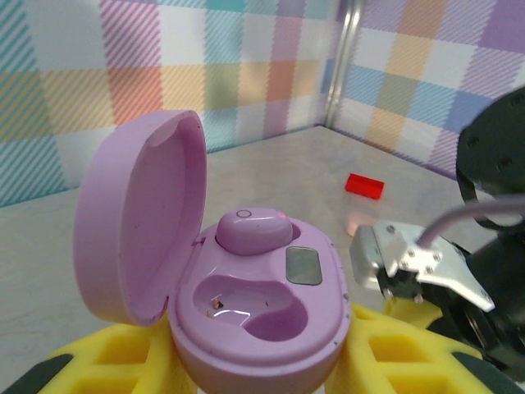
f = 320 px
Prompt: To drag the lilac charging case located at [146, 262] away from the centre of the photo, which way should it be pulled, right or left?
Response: left

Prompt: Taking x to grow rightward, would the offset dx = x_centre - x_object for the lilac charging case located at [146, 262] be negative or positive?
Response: positive

